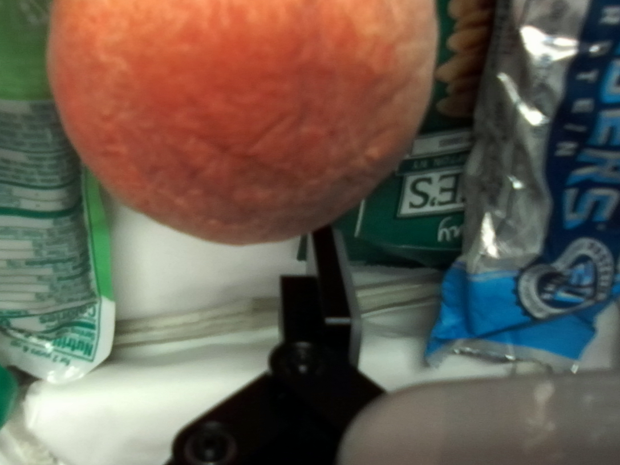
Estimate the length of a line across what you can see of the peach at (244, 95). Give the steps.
True size ~ 6.2 cm
Edges: (54, 95), (429, 95)
Apparent size = 429 - 54 = 375 px
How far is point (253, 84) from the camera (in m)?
0.091
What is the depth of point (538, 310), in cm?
16.2
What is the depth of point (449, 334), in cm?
17.0
